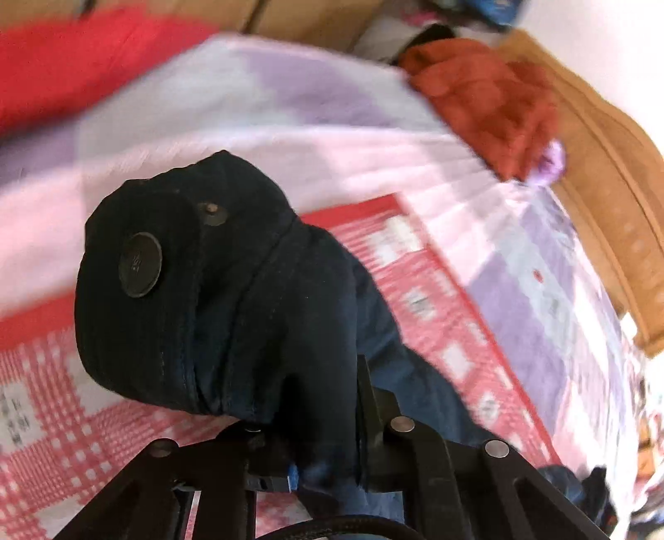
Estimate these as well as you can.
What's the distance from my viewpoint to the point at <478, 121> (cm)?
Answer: 56.7 cm.
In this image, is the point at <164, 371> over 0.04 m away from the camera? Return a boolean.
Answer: True
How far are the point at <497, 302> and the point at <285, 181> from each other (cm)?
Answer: 33.1 cm.
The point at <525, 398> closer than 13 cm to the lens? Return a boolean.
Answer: False
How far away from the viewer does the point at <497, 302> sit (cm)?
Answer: 33.9 cm.
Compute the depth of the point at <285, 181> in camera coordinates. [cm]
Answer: 24.6 cm.
